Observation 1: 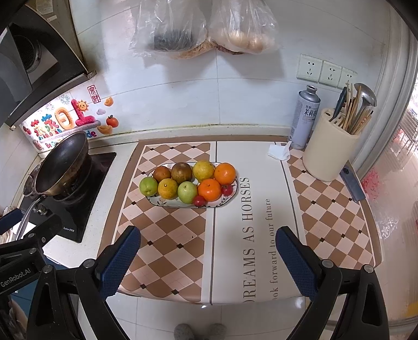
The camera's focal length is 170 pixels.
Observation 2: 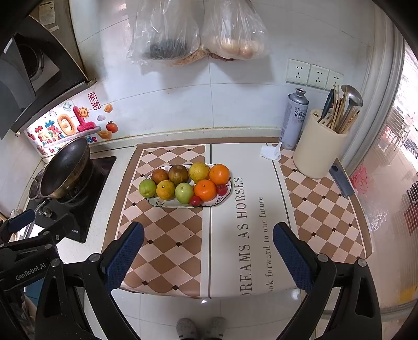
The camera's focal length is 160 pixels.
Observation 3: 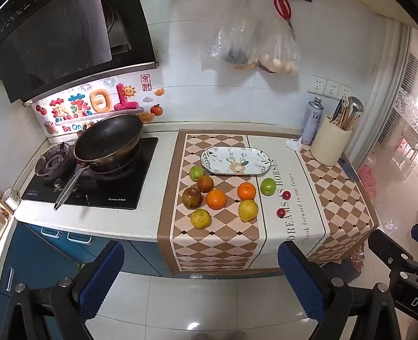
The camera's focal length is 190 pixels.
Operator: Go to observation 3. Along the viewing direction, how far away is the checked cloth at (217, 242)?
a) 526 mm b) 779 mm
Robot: a) 526 mm
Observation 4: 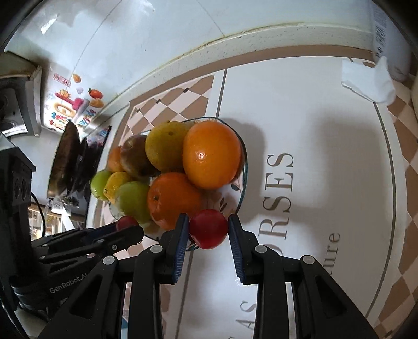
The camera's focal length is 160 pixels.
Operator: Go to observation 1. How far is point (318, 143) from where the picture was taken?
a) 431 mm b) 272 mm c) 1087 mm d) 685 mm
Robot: a) 431 mm
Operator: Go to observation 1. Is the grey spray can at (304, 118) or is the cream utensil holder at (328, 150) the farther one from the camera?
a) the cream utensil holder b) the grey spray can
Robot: b) the grey spray can
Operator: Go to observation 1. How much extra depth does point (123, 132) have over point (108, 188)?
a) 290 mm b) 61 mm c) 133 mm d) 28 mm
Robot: c) 133 mm
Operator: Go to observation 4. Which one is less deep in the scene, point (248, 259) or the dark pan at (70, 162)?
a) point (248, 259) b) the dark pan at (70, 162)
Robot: a) point (248, 259)
